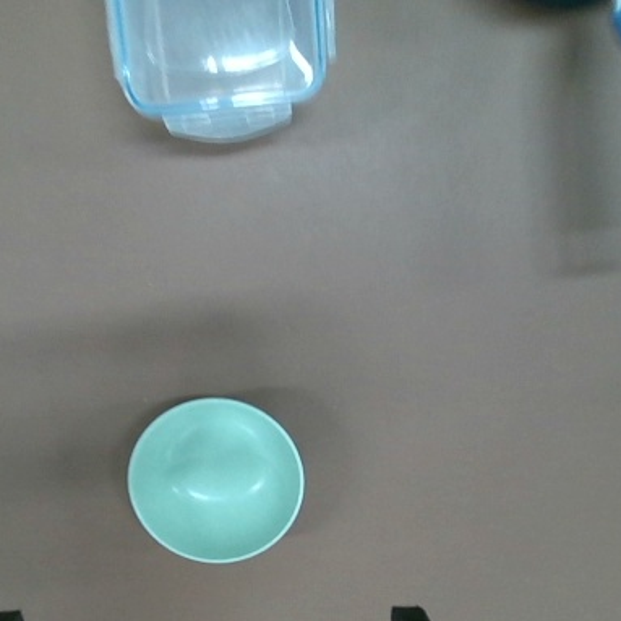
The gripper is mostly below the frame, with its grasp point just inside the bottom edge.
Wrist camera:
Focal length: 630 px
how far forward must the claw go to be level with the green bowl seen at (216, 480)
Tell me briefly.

0.355 m along the approach axis.

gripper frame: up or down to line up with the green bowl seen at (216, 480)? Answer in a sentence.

It's down.

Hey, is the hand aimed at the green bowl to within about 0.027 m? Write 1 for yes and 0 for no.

0

